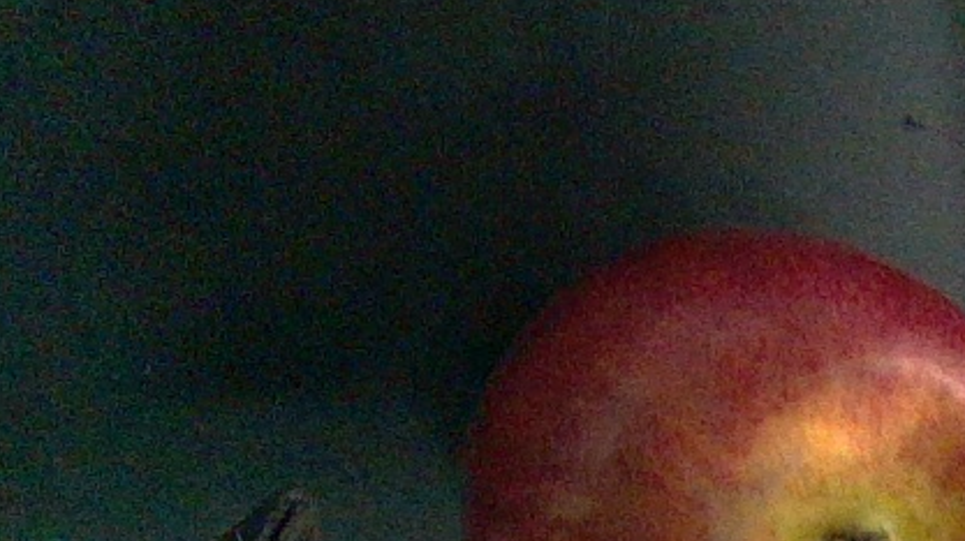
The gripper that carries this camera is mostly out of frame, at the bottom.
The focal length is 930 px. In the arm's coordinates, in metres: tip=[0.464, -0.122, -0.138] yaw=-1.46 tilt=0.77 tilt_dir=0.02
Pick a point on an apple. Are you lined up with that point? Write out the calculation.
Apple: pixel (764, 519)
Where the gripper would land, going straight down: (690, 522)
Offset right in the picture ~ 0.006 m
Offset up in the picture ~ 0.000 m
Picture right, in the arm's axes = (cos(yaw), sin(yaw)) = (cos(-1.46), sin(-1.46)) = (0.111, -0.994)
Picture up, in the arm's axes = (-sin(yaw), cos(yaw)) = (0.994, 0.111)
Move = offset right * picture right + offset up * picture up = 0.006 * (0.111, -0.994) + 0.000 * (0.994, 0.111) = (0.001, -0.006) m
Goal = tip + move = (0.464, -0.122) + (0.001, -0.006) = (0.465, -0.128) m
Distance to move = sqrt(0.001**2 + (-0.006)**2) = 0.006 m
Lined up (within 0.02 m)? 0.006 < 0.02, so yes
